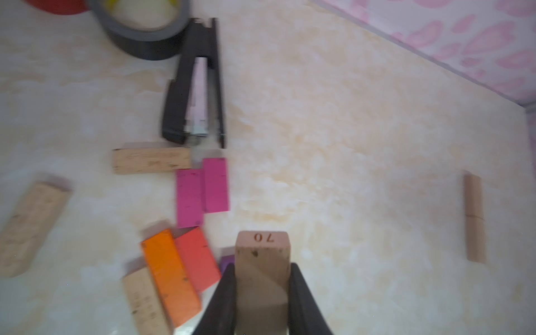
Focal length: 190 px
Planning a pinch grasp: is the pink block at (188, 177) narrower than the 1.2 centimeters finger gap? no
Quick check: width of the plain wood block at (133, 159)? 2.5 centimeters
Which is farther from the spot the photo was taken from, the pink block at (188, 177) or the plain wooden block at (261, 248)? the pink block
please estimate depth for the plain wood block at (133, 159) 19.9 centimeters
